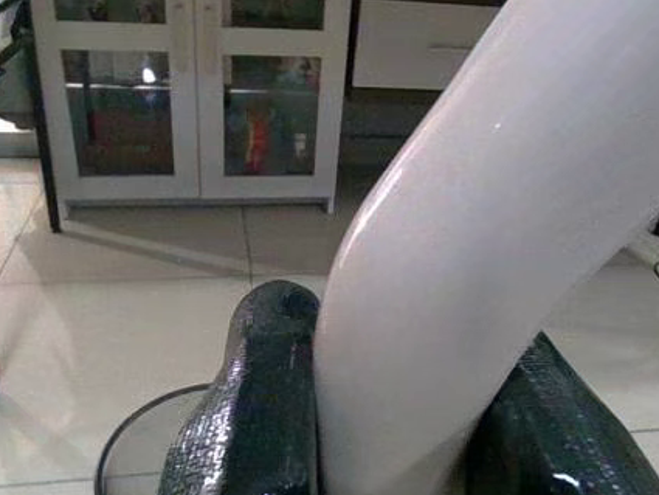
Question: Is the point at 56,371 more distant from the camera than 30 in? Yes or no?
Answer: yes

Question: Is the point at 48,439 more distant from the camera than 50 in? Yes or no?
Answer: no

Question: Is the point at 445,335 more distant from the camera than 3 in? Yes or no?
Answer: no

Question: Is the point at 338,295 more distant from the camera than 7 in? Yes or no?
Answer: no

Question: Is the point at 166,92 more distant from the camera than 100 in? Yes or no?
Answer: no

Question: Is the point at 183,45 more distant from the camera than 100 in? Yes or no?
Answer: no

